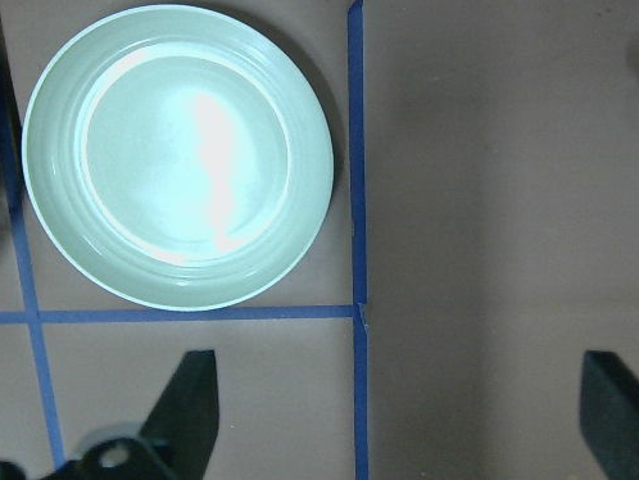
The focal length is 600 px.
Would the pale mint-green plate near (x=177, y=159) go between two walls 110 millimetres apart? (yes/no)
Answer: no
